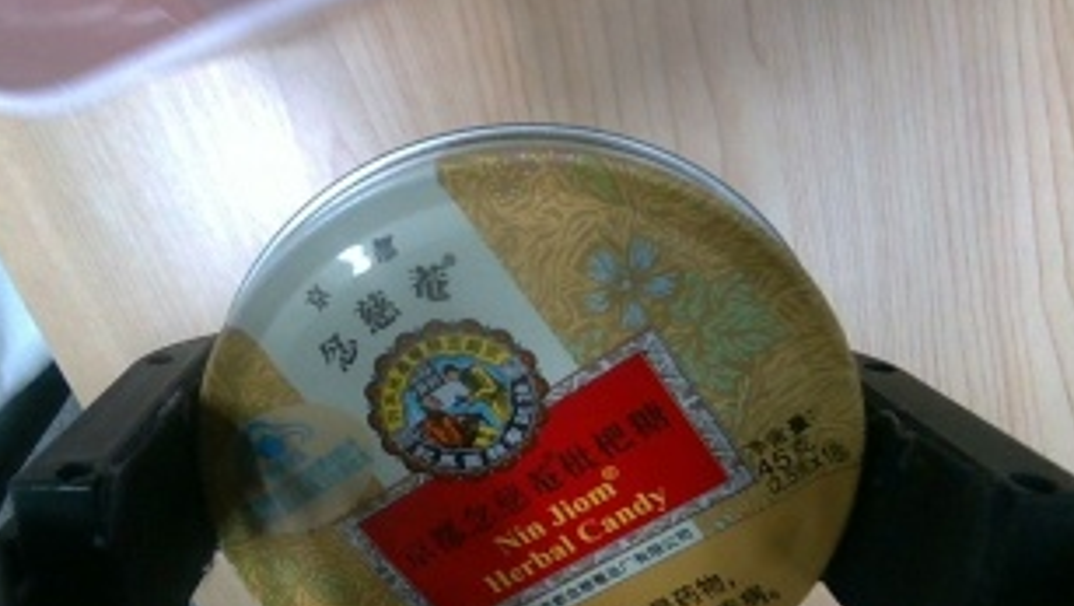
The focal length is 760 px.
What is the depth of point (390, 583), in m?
0.09
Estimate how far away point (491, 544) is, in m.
0.08
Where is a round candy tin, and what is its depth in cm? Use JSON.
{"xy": [537, 401], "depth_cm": 7.7}
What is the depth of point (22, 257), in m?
0.26
